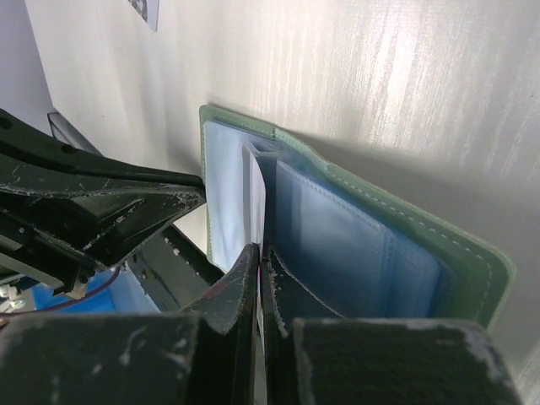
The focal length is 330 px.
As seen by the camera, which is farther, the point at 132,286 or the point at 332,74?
the point at 132,286

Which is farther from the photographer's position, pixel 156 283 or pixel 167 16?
pixel 156 283

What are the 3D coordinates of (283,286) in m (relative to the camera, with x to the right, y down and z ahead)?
(0.004, 0.023, 0.095)

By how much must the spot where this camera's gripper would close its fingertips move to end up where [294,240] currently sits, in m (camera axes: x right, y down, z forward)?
(0.013, -0.006, -0.018)

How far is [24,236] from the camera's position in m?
0.17

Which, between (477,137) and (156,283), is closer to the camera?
(477,137)

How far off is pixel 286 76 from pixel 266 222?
0.06m

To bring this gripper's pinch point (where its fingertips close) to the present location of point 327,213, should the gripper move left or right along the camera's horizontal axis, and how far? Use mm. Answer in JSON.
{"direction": "right", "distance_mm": 23}

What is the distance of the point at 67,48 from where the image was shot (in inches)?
14.69

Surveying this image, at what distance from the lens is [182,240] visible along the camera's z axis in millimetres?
274

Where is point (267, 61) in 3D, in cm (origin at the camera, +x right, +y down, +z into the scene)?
(-0.1, -5.9, 13.4)

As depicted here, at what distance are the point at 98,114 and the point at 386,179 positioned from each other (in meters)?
0.34

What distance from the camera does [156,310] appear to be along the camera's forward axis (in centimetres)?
38.1

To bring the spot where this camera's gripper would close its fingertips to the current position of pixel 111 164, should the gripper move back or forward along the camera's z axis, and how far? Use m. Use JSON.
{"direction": "forward", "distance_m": 0.040}

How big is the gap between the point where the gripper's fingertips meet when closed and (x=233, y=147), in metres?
0.05

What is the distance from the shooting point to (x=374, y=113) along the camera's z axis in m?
0.10

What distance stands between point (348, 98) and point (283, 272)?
0.06 meters

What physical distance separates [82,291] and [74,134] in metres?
0.37

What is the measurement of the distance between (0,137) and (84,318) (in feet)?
0.60

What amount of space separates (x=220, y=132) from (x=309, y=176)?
0.186 feet

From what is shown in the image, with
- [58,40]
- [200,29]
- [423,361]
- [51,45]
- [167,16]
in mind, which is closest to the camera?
[423,361]

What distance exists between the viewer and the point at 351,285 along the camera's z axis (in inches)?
4.46

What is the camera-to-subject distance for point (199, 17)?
16.1 cm

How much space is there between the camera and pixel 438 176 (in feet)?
0.31

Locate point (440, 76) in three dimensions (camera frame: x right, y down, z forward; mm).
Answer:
(45, -34, 87)

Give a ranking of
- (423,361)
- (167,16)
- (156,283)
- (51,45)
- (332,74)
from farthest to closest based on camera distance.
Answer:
(51,45)
(156,283)
(167,16)
(332,74)
(423,361)

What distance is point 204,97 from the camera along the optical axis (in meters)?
0.18
